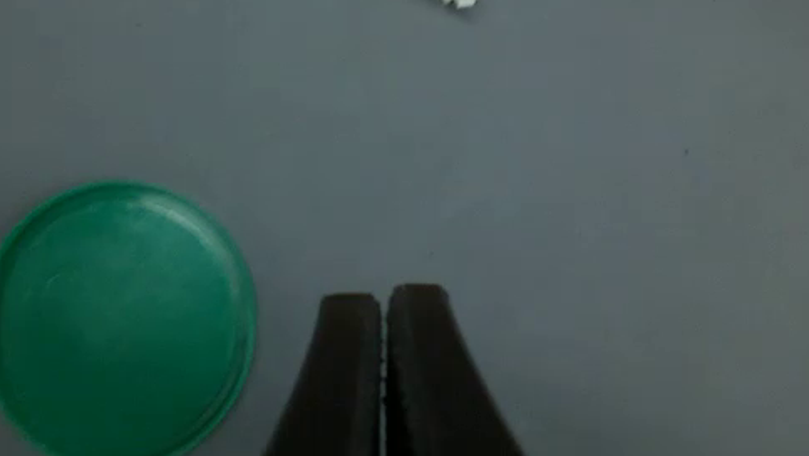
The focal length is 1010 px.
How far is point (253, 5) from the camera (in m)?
0.33
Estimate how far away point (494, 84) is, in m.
0.32
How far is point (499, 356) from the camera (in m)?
0.31
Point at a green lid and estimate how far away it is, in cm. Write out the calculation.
Pixel: (116, 322)
Endpoints: (52, 454), (179, 199)
Size in pixels = sqrt((179 - 52)^2 + (454 - 199)^2) = 285 px
Real size ≈ 8.9 cm
Depth = focal length * real size / size in pixels = 1010 * 8.9 / 285 = 31.5 cm
